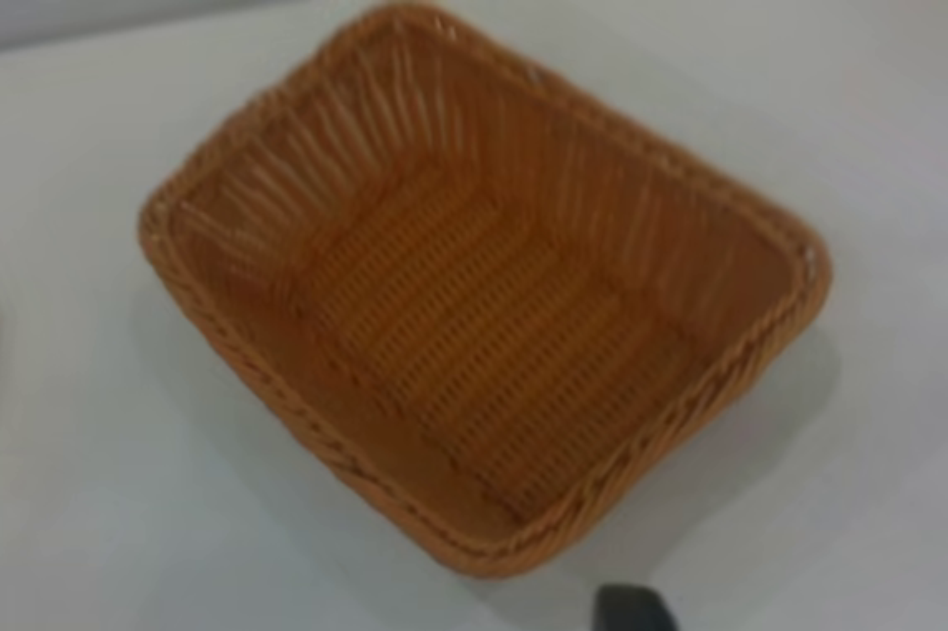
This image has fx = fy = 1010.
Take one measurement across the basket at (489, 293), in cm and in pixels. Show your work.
Actual size ≈ 20.7 cm
Edge pixels: (300, 441), (624, 118)
Apparent size = √((624 - 300)² + (441 - 118)²) = 457 px
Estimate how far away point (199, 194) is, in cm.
52.4
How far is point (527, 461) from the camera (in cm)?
47.7
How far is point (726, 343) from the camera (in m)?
0.463
